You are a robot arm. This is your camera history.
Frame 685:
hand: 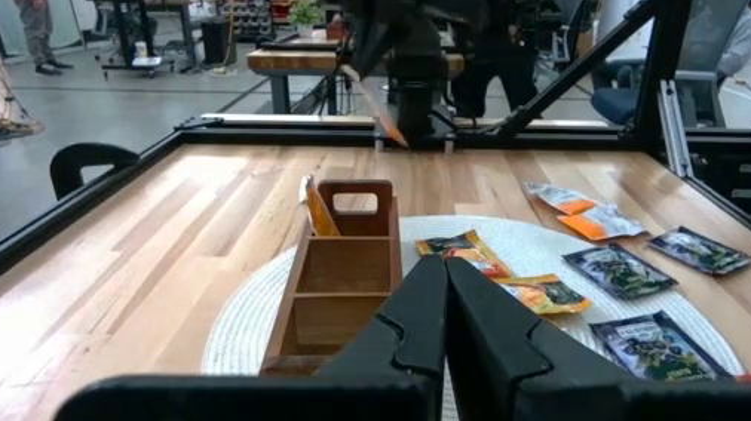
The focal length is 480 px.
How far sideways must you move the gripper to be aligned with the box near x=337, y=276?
6.6 cm left
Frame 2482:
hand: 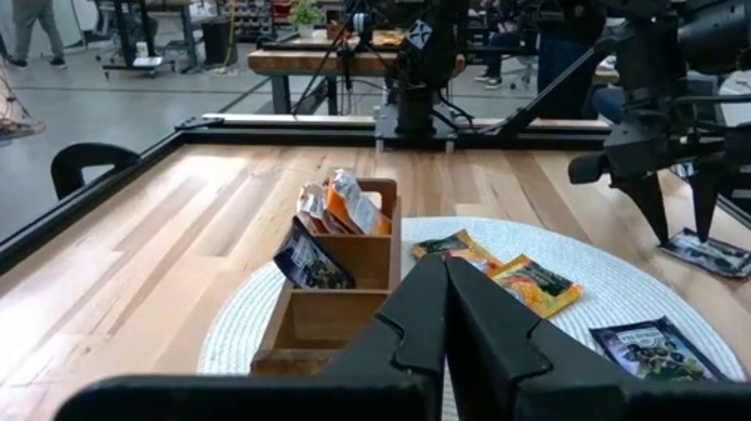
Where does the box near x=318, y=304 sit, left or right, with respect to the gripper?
left
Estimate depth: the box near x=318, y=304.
31.2 cm
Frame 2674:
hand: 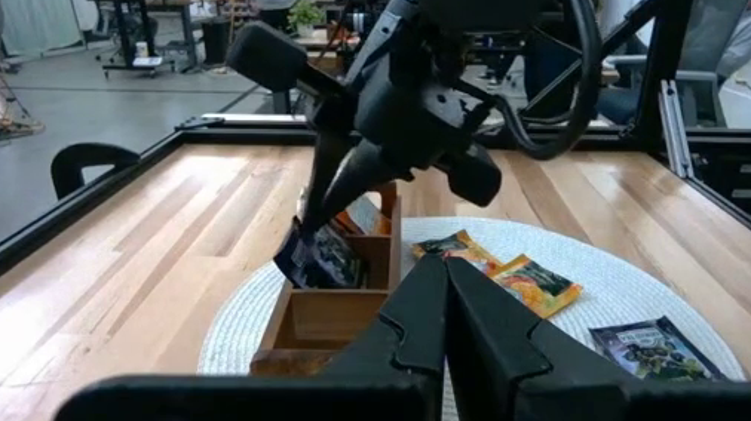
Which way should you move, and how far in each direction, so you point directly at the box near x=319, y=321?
6.9 cm left, 12.8 cm down
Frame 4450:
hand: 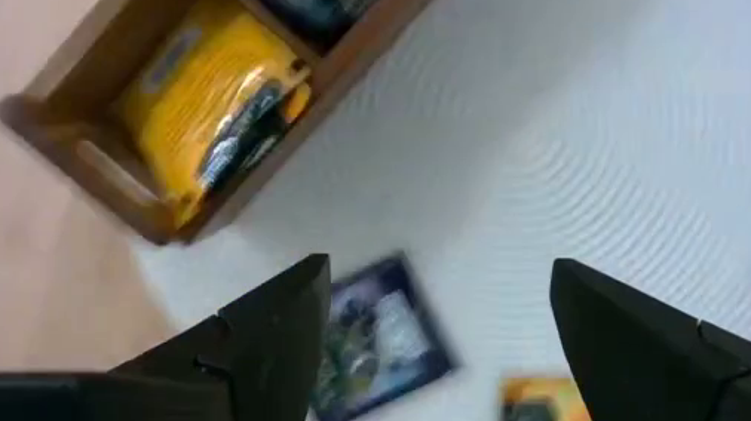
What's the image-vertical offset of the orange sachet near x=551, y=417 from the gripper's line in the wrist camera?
12.6 cm down
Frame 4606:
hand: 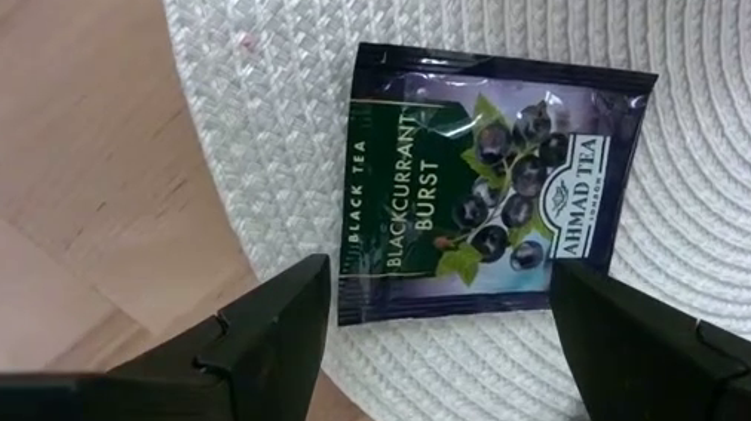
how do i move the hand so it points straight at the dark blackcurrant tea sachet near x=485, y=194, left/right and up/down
0.8 cm right, 1.7 cm up
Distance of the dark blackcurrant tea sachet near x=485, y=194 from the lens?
11.4 cm
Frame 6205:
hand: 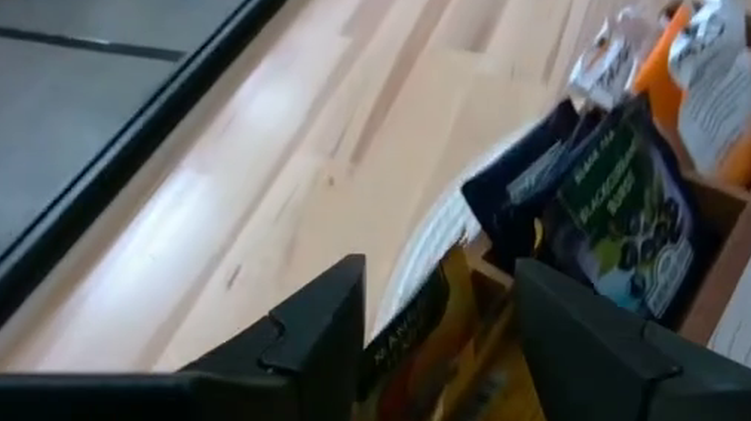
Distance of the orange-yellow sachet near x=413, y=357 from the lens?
15.0 cm
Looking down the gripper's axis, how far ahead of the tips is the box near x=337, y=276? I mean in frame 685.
24.0 cm
